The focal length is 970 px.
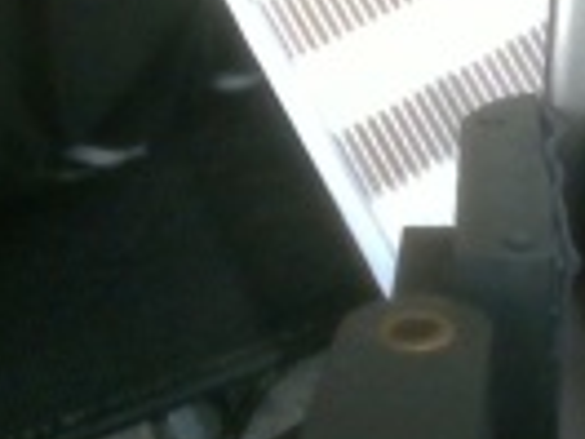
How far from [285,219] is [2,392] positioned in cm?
10.4

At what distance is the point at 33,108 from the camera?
0.913 ft

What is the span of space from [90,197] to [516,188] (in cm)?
26.5

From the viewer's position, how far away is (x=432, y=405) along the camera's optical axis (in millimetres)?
62

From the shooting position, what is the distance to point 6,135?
28.1 centimetres

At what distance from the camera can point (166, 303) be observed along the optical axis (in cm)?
33.0

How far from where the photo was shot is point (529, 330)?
7.4 cm

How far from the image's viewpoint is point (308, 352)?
1.076 feet

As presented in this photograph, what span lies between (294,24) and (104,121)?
0.160m

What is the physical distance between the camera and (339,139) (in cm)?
14.3

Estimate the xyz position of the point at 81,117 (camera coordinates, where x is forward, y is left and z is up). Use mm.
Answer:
(285, 57, 29)

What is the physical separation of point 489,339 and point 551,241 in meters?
0.012

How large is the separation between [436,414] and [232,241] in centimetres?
26.7

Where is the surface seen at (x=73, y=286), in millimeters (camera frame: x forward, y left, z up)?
(334, 68, -20)

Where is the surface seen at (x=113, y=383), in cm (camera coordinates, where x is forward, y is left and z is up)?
(33.3, 5.4, -5.1)

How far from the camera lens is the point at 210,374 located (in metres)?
0.330

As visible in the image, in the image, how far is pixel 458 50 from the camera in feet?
0.457

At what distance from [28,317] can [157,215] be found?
0.168 ft
